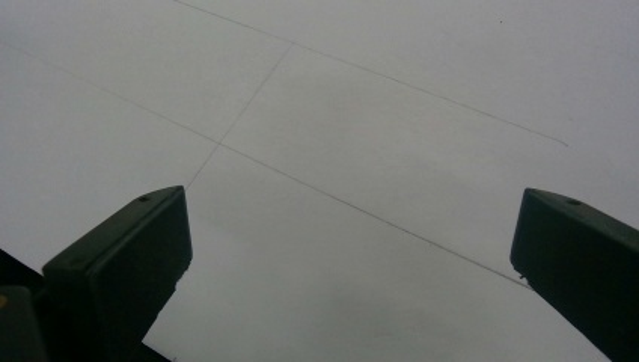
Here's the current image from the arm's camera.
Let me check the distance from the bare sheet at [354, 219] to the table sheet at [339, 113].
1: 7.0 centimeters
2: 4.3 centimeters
1
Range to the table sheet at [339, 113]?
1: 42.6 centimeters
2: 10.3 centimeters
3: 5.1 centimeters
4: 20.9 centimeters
4
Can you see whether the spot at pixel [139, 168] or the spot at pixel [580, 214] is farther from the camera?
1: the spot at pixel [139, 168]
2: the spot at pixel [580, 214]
1
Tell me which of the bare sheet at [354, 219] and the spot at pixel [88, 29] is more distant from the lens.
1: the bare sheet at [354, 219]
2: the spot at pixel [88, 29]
2
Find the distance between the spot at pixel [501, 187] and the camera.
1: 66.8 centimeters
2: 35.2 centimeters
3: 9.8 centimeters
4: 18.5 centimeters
4
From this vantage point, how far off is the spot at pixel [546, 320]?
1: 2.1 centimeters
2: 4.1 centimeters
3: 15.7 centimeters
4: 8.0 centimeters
3
